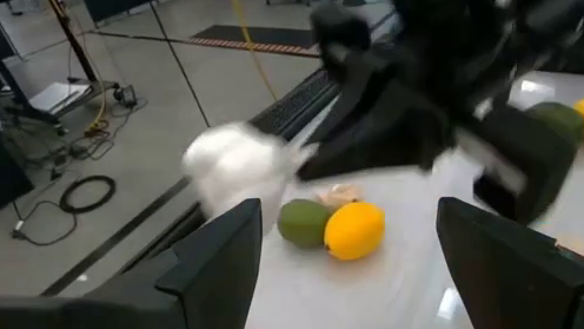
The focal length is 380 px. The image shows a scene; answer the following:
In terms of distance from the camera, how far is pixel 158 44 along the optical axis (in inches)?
149.20

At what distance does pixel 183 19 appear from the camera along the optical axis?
4425 mm

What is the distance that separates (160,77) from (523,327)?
130.82 inches

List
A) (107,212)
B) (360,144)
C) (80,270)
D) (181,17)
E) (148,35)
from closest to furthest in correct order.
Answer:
(360,144)
(80,270)
(107,212)
(148,35)
(181,17)

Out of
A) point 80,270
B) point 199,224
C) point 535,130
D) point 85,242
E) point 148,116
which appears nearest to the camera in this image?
point 535,130

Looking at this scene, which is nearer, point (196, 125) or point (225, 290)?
point (225, 290)

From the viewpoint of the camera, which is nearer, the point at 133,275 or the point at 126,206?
the point at 133,275

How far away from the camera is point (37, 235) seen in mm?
1818

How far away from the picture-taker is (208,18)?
4259 millimetres

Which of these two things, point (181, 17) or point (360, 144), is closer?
point (360, 144)

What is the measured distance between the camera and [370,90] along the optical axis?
0.217 m

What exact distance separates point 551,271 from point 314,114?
57.1cm

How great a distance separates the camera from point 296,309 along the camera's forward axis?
357 mm

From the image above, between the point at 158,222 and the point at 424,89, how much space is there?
5.597ft

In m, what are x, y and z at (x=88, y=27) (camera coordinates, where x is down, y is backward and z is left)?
(-1.551, -4.391, 2.298)

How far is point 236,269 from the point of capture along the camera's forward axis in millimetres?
86

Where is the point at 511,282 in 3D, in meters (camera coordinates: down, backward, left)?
(0.022, -0.070, -0.042)

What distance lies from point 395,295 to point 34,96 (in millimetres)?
3094

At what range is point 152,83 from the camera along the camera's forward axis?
305.3 cm

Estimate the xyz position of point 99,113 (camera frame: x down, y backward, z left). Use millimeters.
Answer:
(-351, -2693, 1326)

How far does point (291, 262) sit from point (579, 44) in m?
0.590

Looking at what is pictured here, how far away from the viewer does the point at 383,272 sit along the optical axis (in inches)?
14.59

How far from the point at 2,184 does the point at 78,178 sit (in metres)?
0.334
